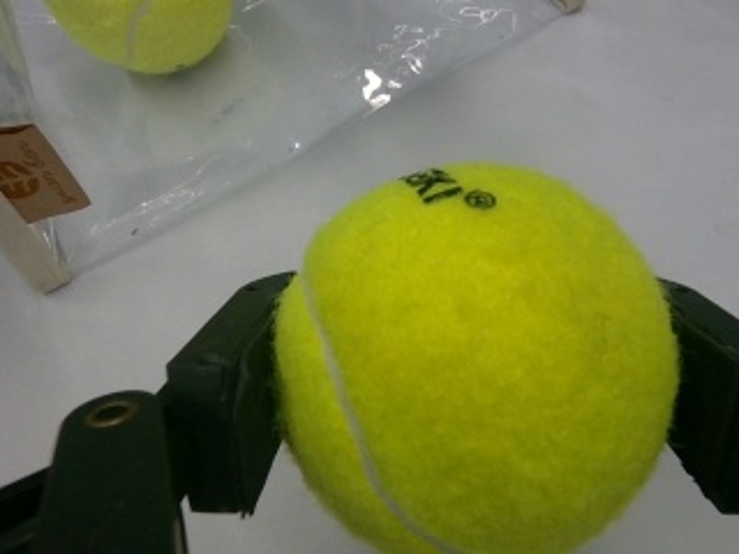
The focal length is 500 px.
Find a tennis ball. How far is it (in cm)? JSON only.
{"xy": [476, 349], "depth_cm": 6.1}
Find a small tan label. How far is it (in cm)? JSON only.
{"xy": [15, 155], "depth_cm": 13.4}
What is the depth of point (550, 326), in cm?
6.2
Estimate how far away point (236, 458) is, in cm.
6.8
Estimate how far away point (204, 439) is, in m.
0.068
